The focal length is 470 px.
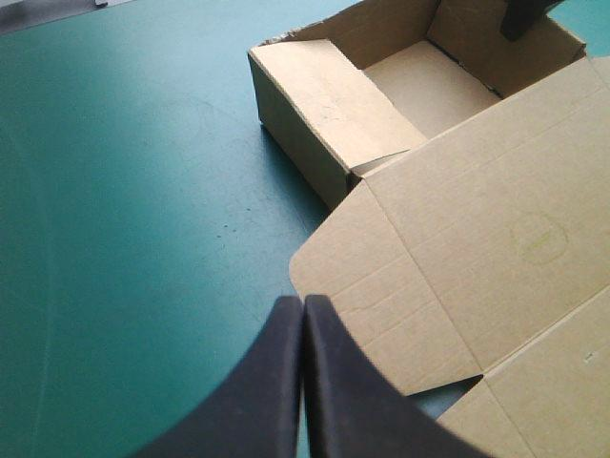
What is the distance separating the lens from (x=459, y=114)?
540mm

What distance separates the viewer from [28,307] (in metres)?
0.429

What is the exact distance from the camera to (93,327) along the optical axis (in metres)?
0.417

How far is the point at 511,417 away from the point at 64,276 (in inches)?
15.28

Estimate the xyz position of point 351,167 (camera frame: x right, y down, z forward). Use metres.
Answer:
(0.038, -0.029, 0.364)

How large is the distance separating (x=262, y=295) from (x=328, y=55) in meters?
0.242

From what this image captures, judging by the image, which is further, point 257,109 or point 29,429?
point 257,109

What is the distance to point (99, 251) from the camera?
1.503 ft

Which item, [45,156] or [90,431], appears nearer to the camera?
[90,431]

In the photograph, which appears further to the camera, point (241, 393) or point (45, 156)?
point (45, 156)

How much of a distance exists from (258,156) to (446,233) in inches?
9.63

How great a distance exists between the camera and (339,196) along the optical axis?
41.5 cm

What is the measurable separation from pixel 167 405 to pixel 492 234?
0.933ft

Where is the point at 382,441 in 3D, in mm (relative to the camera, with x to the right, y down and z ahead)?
(10, 30, 61)

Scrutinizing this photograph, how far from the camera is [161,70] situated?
0.595 meters

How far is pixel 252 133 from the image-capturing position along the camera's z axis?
1.759ft

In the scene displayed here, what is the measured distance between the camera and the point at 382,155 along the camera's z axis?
14.93 inches
